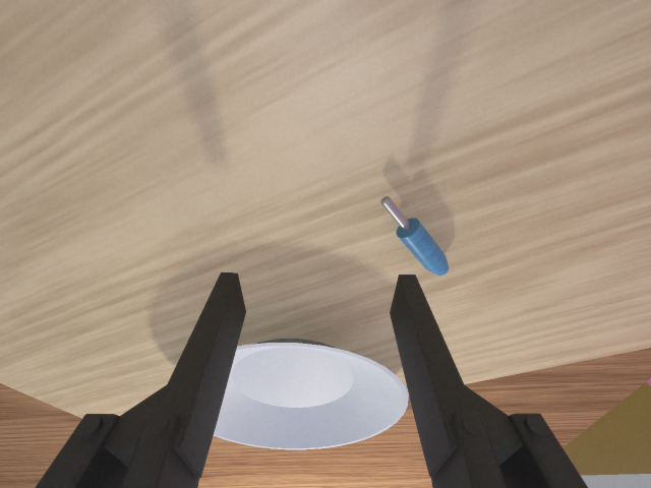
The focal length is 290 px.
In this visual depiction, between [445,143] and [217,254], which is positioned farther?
[217,254]

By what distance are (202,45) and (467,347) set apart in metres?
0.206

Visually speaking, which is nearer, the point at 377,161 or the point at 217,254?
the point at 377,161

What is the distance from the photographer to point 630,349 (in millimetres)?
189

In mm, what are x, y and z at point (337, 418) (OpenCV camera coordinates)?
(9, 137, 227)

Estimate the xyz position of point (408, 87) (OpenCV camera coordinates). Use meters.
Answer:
(0.027, -0.051, 0.094)

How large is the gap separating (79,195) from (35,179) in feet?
0.051

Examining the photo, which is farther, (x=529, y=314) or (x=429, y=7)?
(x=529, y=314)

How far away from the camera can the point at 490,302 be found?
0.160m

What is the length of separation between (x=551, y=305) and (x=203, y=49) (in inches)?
7.97

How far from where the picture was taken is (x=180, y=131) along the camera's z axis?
10.2 cm

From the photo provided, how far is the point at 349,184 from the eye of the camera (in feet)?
0.378

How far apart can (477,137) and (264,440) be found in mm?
255

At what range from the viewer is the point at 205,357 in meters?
0.081

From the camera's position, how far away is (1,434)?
27.2 cm

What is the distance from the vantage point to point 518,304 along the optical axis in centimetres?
16.1

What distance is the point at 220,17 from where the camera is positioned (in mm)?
83

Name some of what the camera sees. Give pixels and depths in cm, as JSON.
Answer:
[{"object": "plate", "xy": [306, 397], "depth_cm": 21.9}, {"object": "plug", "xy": [417, 240], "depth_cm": 11.9}]
